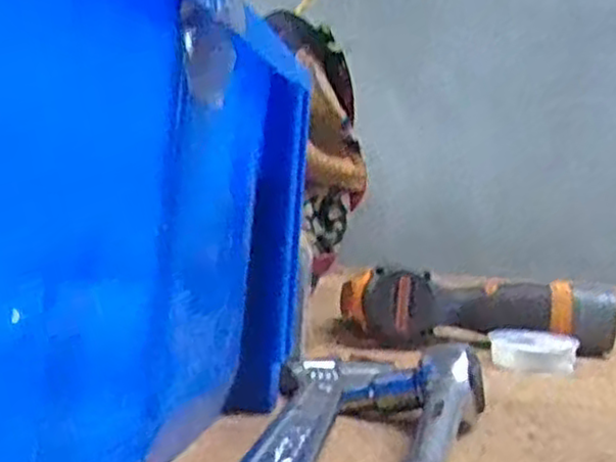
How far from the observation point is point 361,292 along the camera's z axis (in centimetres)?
57.3

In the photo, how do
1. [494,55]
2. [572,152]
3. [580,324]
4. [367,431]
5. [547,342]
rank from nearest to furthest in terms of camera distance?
[367,431], [547,342], [580,324], [494,55], [572,152]

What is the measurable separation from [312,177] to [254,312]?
0.824 feet

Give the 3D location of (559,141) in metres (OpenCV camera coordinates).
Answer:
(0.452, -0.161, 1.363)

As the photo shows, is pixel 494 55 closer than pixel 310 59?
No

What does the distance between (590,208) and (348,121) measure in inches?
41.81

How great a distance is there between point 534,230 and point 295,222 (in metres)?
1.472

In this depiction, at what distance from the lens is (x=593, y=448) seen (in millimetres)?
359

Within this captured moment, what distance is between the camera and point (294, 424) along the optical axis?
324 mm

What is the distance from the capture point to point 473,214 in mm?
1457

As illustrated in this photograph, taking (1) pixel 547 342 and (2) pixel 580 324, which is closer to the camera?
(1) pixel 547 342

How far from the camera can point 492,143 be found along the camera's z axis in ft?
4.468

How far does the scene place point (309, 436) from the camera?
313 mm

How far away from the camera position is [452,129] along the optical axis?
1.443m

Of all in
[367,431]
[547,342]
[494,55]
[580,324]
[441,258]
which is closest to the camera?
[367,431]

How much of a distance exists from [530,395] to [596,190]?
1.139 metres

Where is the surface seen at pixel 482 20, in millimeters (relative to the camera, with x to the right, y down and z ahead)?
(290, -349, 1267)

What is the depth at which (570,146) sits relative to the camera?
141.9 centimetres

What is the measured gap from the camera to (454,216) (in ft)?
4.969

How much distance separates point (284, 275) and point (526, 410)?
0.153 m

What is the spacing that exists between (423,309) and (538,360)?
0.092m

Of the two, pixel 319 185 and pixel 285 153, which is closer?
pixel 285 153

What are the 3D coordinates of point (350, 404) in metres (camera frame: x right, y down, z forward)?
(0.021, 0.084, 0.374)
